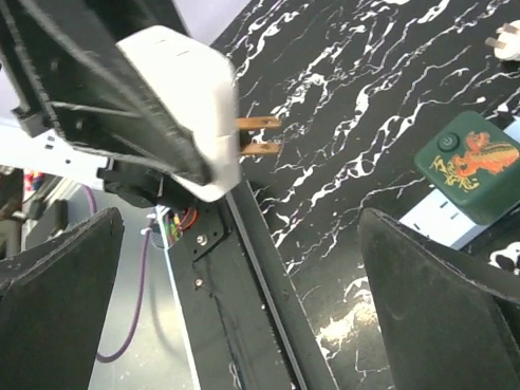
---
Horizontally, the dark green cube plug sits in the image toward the right.
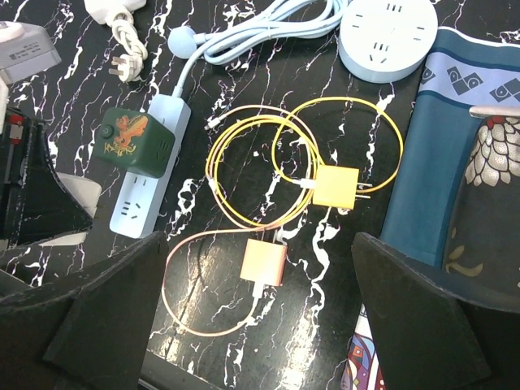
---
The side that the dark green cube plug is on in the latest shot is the left.
